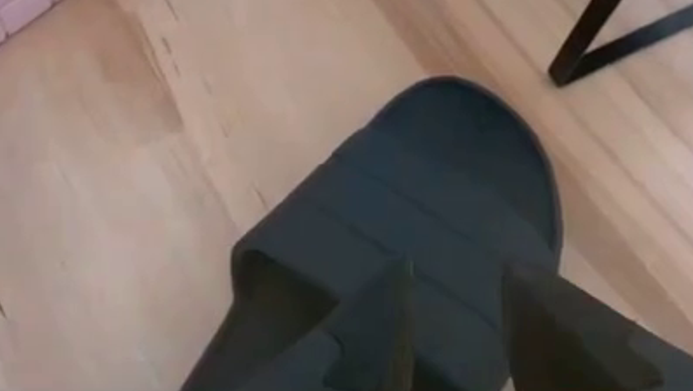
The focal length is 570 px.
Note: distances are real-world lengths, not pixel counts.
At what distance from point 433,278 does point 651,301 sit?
11.8 cm

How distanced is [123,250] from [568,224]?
183 millimetres

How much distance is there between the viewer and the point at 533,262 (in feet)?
0.59

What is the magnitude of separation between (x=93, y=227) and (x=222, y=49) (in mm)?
99

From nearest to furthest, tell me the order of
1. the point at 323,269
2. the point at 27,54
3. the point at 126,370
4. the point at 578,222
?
1. the point at 323,269
2. the point at 126,370
3. the point at 578,222
4. the point at 27,54

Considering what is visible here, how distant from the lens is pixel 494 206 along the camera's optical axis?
0.19 meters

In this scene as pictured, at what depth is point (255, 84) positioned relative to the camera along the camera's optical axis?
26.5 cm

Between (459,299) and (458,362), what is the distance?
0.058 ft

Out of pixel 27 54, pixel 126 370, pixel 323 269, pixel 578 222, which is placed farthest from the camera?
pixel 27 54

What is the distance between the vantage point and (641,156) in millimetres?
250

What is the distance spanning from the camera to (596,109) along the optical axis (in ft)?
0.86

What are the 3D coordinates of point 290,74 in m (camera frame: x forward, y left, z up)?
(0.267, 0.025, 0.057)

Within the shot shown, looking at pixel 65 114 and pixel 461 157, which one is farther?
pixel 65 114

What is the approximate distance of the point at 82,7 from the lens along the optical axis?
0.928 ft

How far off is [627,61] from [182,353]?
24.7 centimetres

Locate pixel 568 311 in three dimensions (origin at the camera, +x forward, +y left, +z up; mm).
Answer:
(76, -31, -16)

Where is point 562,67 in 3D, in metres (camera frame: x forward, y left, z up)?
(0.260, -0.104, 0.062)

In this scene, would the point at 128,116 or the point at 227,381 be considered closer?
the point at 227,381

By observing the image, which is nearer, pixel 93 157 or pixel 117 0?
pixel 93 157

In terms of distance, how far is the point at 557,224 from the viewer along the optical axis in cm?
20.7

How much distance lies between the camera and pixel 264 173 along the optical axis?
0.24m

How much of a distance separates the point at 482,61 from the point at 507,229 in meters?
0.12

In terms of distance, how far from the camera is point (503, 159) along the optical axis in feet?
0.72
